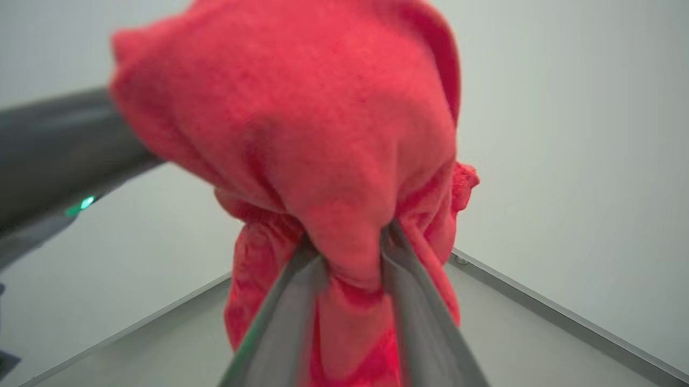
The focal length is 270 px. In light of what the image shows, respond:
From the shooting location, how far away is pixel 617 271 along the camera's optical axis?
0.462m

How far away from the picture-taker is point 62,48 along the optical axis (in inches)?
13.60

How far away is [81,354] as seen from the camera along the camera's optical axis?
47.7 centimetres

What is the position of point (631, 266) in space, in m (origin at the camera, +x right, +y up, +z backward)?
(0.508, -0.131, -0.444)

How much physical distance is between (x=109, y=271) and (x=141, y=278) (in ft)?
0.196

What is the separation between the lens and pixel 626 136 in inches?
15.62

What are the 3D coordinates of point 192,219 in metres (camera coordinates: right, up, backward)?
(-0.306, -0.055, -0.533)

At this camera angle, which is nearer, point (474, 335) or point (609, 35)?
point (609, 35)

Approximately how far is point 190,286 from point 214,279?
0.177ft

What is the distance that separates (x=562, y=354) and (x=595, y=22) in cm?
64.3

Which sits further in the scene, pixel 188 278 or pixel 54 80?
pixel 188 278

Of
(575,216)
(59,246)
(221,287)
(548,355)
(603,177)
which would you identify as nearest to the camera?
(59,246)

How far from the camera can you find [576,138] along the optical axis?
444 millimetres

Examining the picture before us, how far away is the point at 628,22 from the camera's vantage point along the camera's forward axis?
348mm

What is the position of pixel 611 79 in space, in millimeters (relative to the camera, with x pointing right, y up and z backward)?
(409, 173, -385)

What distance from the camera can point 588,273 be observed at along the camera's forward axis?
498mm

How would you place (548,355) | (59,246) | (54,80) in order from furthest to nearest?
(548,355), (59,246), (54,80)

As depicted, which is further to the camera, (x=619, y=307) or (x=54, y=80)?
(x=619, y=307)

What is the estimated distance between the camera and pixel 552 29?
0.413 m

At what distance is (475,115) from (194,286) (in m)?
0.725

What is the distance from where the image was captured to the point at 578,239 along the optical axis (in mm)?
492

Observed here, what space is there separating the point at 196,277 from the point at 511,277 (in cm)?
72.6

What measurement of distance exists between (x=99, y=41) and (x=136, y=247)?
0.342 m
